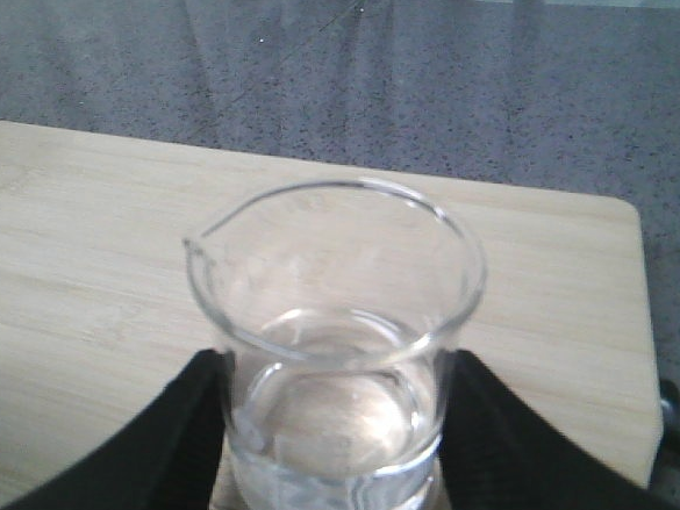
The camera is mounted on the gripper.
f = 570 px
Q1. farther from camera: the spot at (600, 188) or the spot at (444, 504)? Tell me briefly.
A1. The spot at (600, 188), it's more distant.

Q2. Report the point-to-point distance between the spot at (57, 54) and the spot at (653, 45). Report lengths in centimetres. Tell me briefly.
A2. About 43.3 centimeters, straight-line.

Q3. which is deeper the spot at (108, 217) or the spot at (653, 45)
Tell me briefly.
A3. The spot at (653, 45), by depth.

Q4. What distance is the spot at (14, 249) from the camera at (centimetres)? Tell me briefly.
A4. 20.8 centimeters or so.

